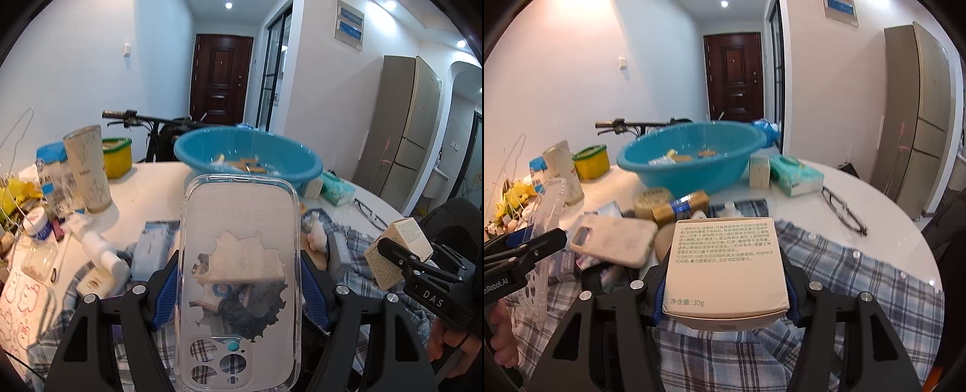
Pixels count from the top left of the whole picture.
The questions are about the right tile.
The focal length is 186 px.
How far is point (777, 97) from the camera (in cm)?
241.5
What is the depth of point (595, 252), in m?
0.19
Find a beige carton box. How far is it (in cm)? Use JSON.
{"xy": [725, 262], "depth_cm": 8.6}
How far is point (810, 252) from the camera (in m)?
0.23
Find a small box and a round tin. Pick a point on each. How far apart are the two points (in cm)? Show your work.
Small box: pixel (760, 172), depth ~ 36.3 cm
Round tin: pixel (649, 196), depth ~ 28.9 cm
Offset in the image plane ~ 20.1 cm
Depth offset = 36.3 - 28.9 = 7.4 cm
Total distance = sqrt(offset in the image plane**2 + depth offset**2) = sqrt(20.1**2 + 7.4**2) = 21.4 cm
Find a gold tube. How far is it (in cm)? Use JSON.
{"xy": [680, 207], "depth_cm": 24.9}
